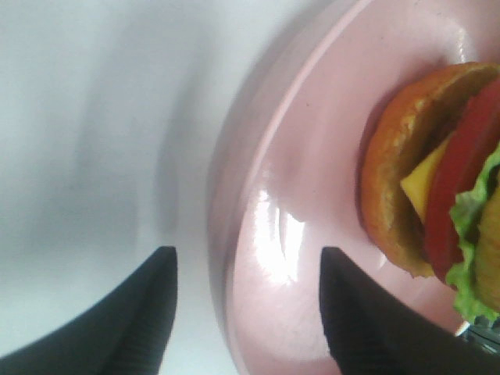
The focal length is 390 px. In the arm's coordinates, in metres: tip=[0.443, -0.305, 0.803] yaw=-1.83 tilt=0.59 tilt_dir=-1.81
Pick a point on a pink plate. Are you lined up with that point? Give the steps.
Pink plate: at (283, 175)
Where the gripper would land: (232, 258)
Offset right in the image ≈ 0.042 m
Offset up in the image ≈ 0.012 m
Image right, in the arm's axes = (cos(yaw), sin(yaw)) = (cos(-1.83), sin(-1.83)) = (-0.256, -0.967)
Image up, in the arm's axes = (-sin(yaw), cos(yaw)) = (0.967, -0.256)
Move = offset right × image right + offset up × image up = 0.042 × (-0.256, -0.967) + 0.012 × (0.967, -0.256) = (0.001, -0.044) m
Target = tip + move = (0.443, -0.305) + (0.001, -0.044) = (0.444, -0.349) m
Distance to move = √(0.001² + (-0.044)²) = 0.044 m
Lined up (within 0.02 m)? 0.044 ≥ 0.02, so no
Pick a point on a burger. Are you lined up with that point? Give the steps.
Burger: at (431, 189)
Where the gripper would land: (232, 258)
Offset right in the image ≈ 0.082 m
Offset up in the image ≈ 0.011 m
Image right, in the arm's axes = (cos(yaw), sin(yaw)) = (cos(-1.83), sin(-1.83)) = (-0.256, -0.967)
Image up, in the arm's axes = (-sin(yaw), cos(yaw)) = (0.967, -0.256)
Move = offset right × image right + offset up × image up = 0.082 × (-0.256, -0.967) + 0.011 × (0.967, -0.256) = (-0.010, -0.082) m
Target = tip + move = (0.443, -0.305) + (-0.010, -0.082) = (0.433, -0.387) m
Distance to move = √((-0.010)² + (-0.082)²) = 0.083 m
Lined up (within 0.02 m)? 0.083 ≥ 0.02, so no
